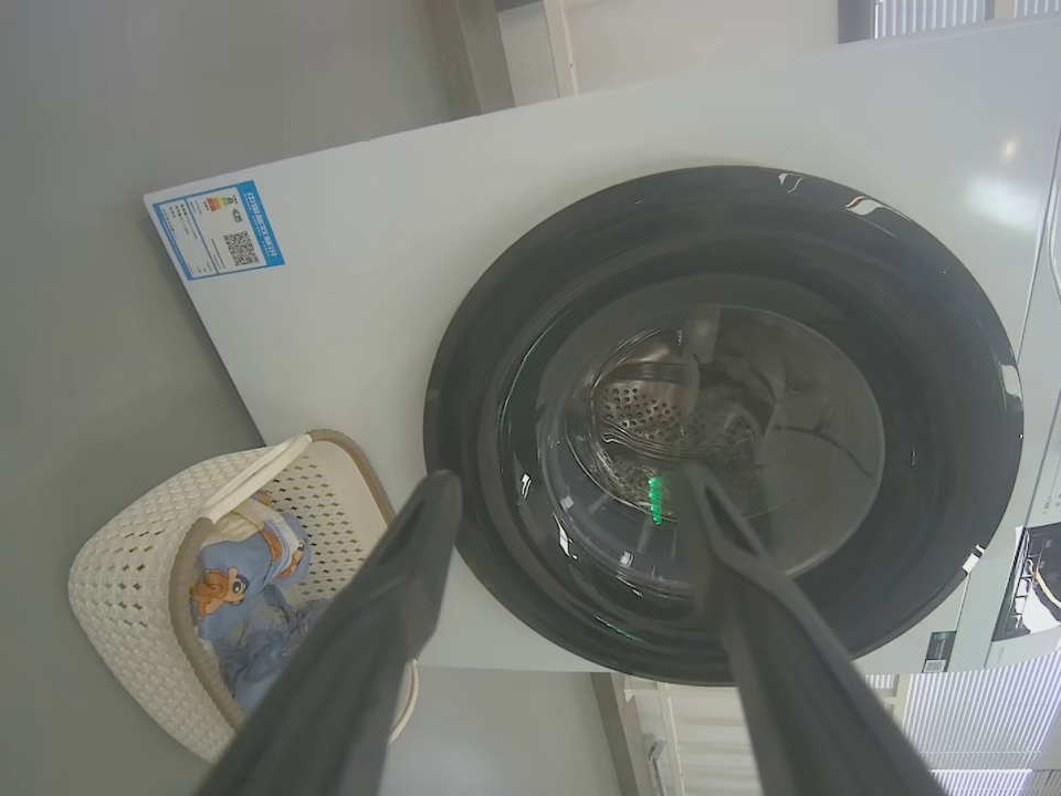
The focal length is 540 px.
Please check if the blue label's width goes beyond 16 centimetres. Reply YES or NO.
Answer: NO
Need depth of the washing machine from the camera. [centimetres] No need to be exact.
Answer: 35
